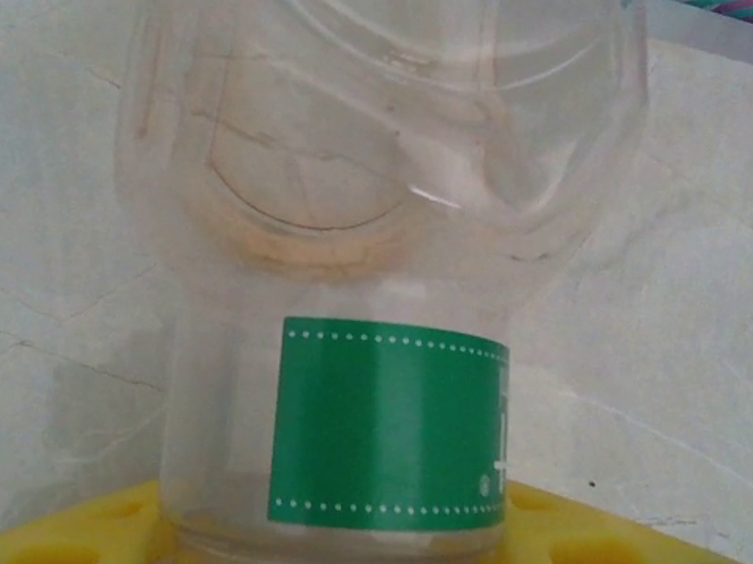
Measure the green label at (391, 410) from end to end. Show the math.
Physical span: about 2.0 cm
Edge pixels: (383, 530), (398, 325)
Span in the image = sqrt((398 - 383)^2 + (530 - 325)^2) = 206 px
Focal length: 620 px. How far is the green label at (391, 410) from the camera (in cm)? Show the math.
Depth = focal length * physical span / span in the image = 620 * 2.0 / 206 = 6.0 cm
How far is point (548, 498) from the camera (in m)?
0.080
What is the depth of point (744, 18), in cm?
16.5
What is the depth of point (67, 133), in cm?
10.4
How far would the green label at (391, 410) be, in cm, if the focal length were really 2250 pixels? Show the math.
Depth = focal length * physical span / span in the image = 2250 * 2.0 / 206 = 21.8 cm
